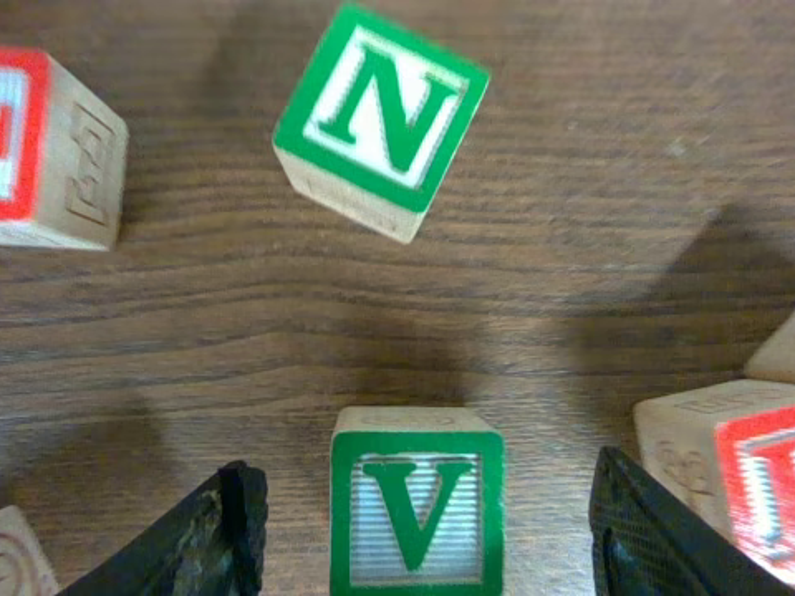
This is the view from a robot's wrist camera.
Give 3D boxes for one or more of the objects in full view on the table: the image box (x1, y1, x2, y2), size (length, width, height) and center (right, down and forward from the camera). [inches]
- wooden toy block: [273, 5, 489, 243], [1.3, 1.2, 1.2], [-0.2, -1.2, 4.4] in

